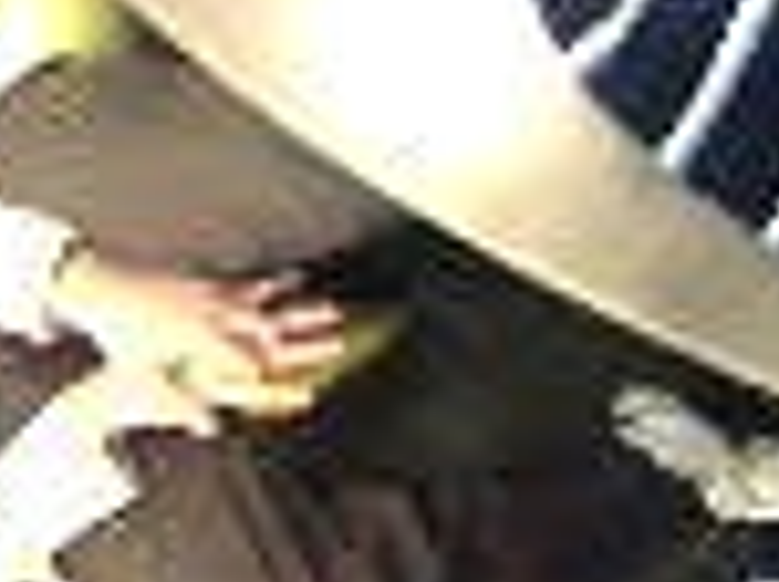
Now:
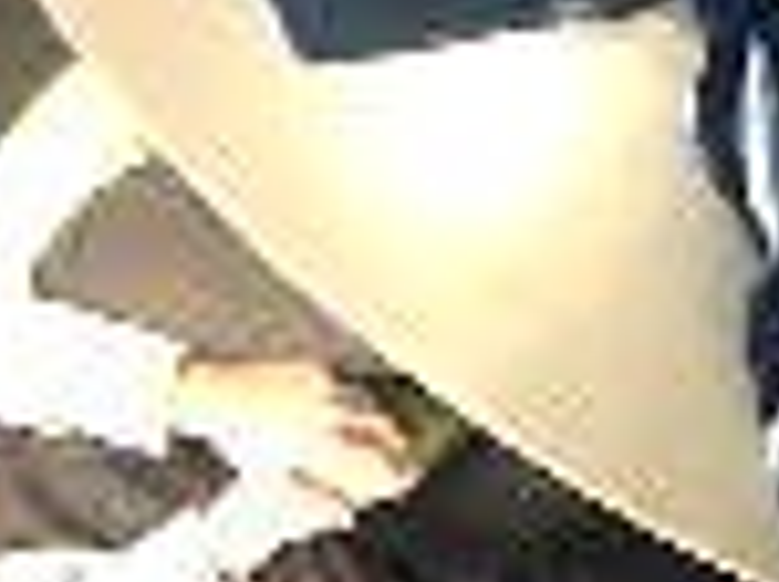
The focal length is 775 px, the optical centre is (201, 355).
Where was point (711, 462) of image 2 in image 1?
[581, 181]
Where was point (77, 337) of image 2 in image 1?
out of view
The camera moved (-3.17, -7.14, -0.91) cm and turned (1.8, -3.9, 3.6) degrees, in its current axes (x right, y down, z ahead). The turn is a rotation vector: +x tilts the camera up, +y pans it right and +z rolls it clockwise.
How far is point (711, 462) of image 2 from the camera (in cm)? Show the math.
Match in image 1: (581, 181)
Lens distortion: too large to triangulate
Estimated depth ≈ 18.1 cm
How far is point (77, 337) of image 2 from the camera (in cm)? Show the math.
Match in image 1: out of view, so can't triangulate
Estimated depth ≈ 58.4 cm
